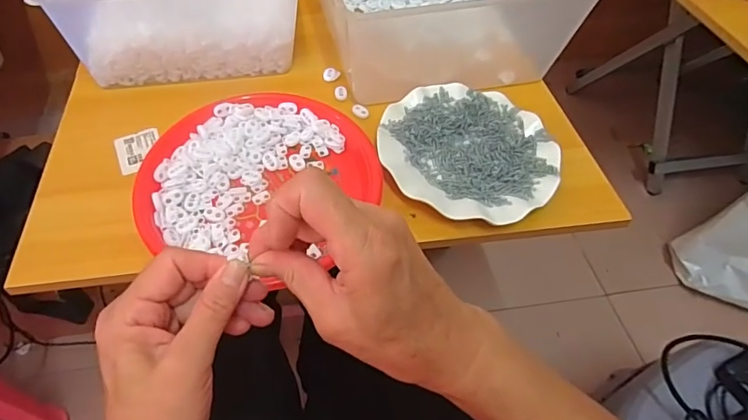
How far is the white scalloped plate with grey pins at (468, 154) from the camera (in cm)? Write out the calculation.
Edge pixels: (377, 154), (561, 154)
True span ≈ 20.1 cm
Apparent span = 561 − 377 = 184 px
Focal length ≈ 490 px
Distance from the camera = focal length × true span / apparent span = 490 × 20.1 / 184 = 53.5 cm
